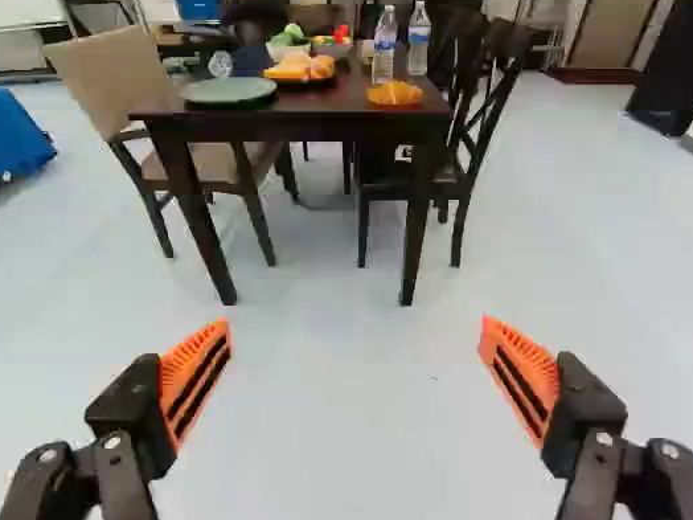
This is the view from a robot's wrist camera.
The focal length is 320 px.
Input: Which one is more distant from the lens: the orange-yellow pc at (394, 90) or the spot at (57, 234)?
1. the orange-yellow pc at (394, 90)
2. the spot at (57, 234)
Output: 2.
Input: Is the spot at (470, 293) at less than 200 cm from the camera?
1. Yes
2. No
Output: 1.
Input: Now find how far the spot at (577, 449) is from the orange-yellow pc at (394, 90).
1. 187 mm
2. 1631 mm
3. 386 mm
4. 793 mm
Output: 4.
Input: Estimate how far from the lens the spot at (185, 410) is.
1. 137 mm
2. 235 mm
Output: 1.
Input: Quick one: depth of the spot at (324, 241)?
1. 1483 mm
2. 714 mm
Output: 1.
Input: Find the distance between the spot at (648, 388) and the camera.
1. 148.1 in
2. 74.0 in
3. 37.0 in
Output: 3.
